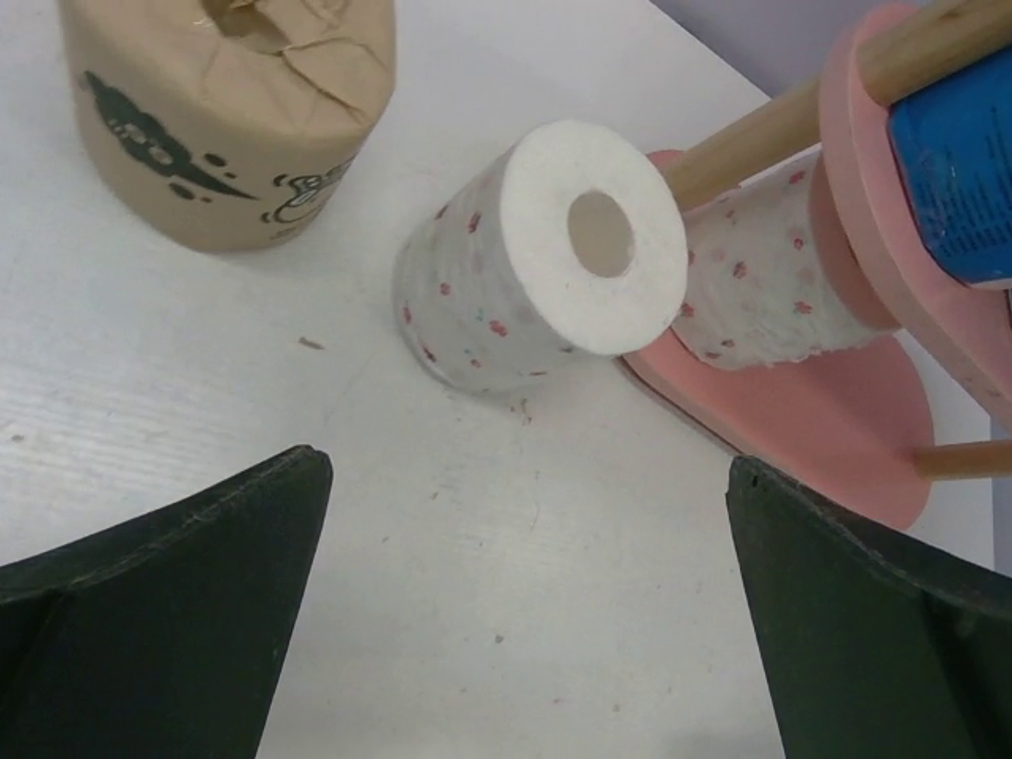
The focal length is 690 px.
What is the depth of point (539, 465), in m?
0.404
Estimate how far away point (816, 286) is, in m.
0.356
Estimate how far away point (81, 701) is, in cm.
7.2
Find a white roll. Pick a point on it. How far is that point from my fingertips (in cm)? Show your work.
Where the fingertips would meet: at (524, 466), depth ≈ 14.9 cm
White roll: at (539, 269), depth ≈ 28.2 cm
Ahead = object depth - fingertip depth = 28.2 - 14.9 = 13.3 cm
Right of the fingertips ≈ 0.2 cm
Down from the fingertips ≈ -6.6 cm
Total distance = sqrt(ahead^2 + right^2 + down^2) = sqrt(13.3^2 + 0.2^2 + (-6.6)^2) = 14.8 cm
